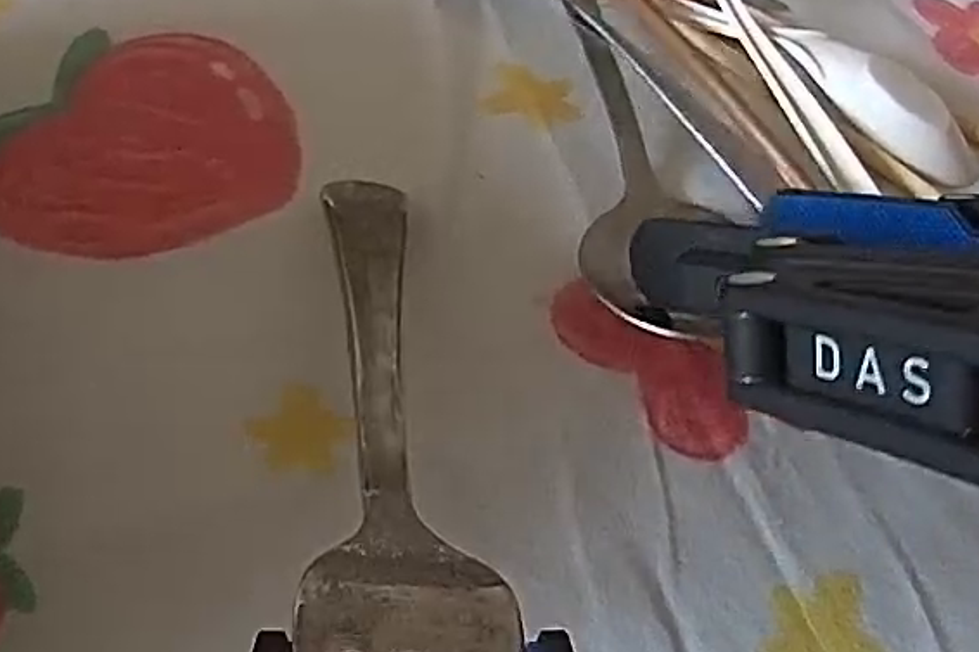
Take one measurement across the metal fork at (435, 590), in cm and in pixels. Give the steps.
True size ≈ 2.6 cm
Opposite edges: (299, 593), (510, 589)
Size in pixels = sqrt((510 - 299)^2 + (593 - 589)^2) = 211 px
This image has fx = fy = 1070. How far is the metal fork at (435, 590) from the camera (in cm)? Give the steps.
Depth = focal length * true size / size in pixels = 1070 * 2.6 / 211 = 13.2 cm
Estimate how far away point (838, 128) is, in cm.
25.2
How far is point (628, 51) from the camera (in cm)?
27.2
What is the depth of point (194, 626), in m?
0.176
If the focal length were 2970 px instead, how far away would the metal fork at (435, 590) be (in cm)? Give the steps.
Depth = focal length * true size / size in pixels = 2970 * 2.6 / 211 = 36.6 cm
